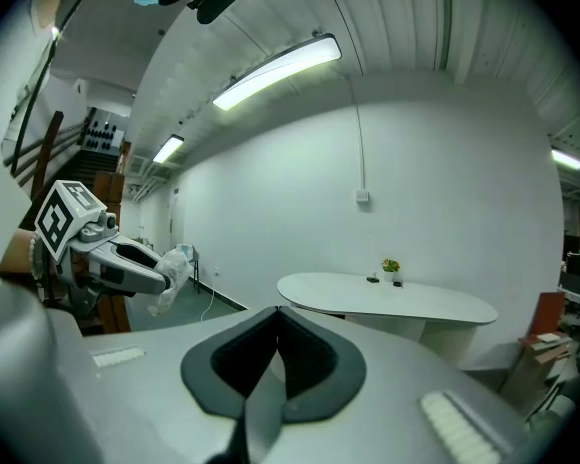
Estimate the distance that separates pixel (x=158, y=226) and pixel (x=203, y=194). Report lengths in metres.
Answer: approx. 3.13 meters
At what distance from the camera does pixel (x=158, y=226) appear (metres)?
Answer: approx. 3.72 meters
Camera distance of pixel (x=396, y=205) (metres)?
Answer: approx. 0.88 meters
